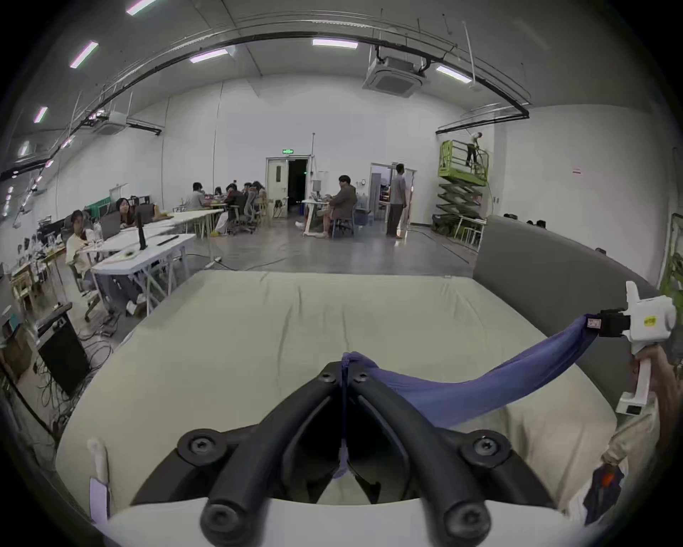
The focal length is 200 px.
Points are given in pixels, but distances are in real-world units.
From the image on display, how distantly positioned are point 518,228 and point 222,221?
4.879 metres

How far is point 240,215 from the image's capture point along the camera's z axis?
4.024 meters

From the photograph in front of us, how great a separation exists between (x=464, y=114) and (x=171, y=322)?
9.869 m

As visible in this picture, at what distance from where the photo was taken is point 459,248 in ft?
14.814

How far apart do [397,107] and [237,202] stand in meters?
6.221

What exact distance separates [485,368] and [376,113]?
762.5 cm

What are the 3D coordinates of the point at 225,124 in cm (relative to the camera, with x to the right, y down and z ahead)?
(-395.3, -508.9, 490.6)

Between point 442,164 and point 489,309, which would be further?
point 442,164

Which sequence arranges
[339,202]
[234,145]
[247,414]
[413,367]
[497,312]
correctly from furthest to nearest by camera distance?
[234,145], [339,202], [497,312], [413,367], [247,414]

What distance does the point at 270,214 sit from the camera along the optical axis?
20.475 ft

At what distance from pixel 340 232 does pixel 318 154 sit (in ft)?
10.461

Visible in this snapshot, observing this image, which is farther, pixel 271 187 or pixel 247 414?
pixel 271 187

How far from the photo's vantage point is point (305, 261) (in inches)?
113.91

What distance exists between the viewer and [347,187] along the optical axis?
12.475 feet

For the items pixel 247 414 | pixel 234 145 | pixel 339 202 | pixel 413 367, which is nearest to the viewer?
pixel 247 414

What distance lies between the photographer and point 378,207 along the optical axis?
6964 millimetres

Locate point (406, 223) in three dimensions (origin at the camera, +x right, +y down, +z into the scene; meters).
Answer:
(2.395, -1.890, 7.135)

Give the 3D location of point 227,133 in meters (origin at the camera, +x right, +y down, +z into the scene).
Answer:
(-3.886, -4.775, 5.050)

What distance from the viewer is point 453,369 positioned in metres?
0.577

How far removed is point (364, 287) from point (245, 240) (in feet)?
11.306

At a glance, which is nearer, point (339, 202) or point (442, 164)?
point (339, 202)

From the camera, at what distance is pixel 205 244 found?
3.370 meters

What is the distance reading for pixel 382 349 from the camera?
2.208 ft
